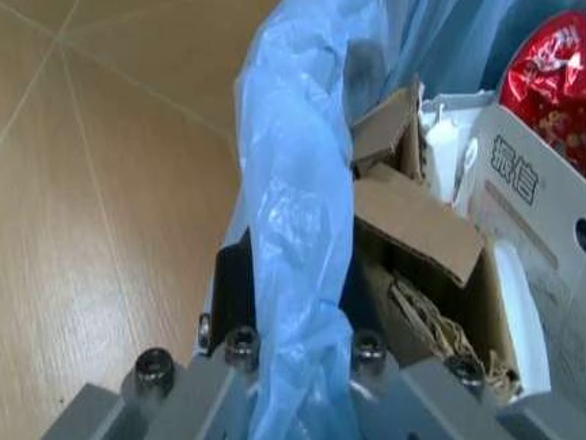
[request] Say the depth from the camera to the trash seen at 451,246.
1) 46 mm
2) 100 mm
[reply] 2) 100 mm
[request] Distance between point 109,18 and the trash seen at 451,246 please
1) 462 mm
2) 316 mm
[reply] 1) 462 mm
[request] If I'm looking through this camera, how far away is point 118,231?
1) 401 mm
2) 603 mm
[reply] 1) 401 mm
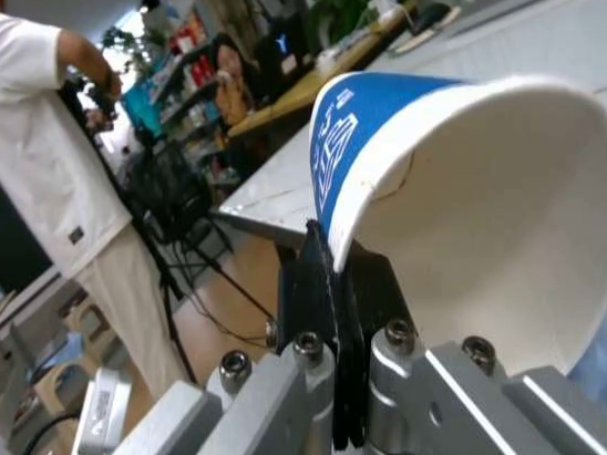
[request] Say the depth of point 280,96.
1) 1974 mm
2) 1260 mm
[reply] 1) 1974 mm
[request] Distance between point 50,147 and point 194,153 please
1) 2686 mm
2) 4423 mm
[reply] 1) 2686 mm
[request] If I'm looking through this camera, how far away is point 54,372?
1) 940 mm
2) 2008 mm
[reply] 2) 2008 mm
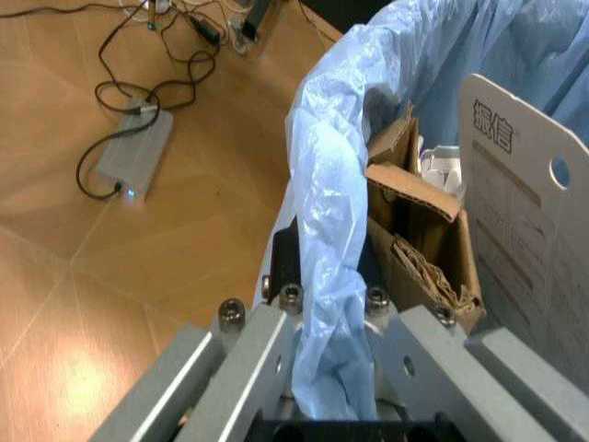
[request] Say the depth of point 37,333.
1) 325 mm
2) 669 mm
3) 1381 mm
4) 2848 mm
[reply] 2) 669 mm
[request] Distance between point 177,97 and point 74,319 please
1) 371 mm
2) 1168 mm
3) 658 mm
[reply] 3) 658 mm
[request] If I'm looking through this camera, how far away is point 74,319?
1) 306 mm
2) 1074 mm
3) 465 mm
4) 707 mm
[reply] 4) 707 mm
